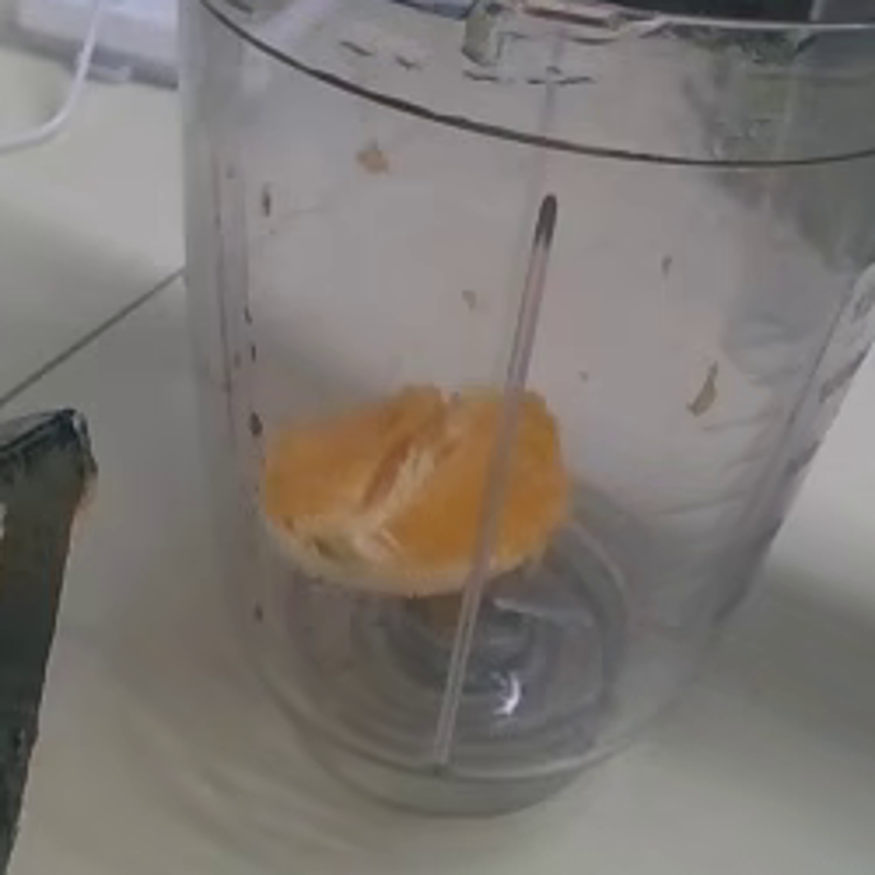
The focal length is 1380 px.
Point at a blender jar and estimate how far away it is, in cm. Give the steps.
Pixel: (453, 477)
Edge pixels: (188, 137), (838, 405)
Size in pixels = √((838 - 188)² + (405 - 137)²) = 703 px
True size ≈ 11.5 cm
Distance = focal length · true size / size in pixels = 1380 · 11.5 / 703 = 22.6 cm
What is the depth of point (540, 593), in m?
0.225
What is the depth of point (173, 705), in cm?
28.7
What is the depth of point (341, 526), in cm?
22.0
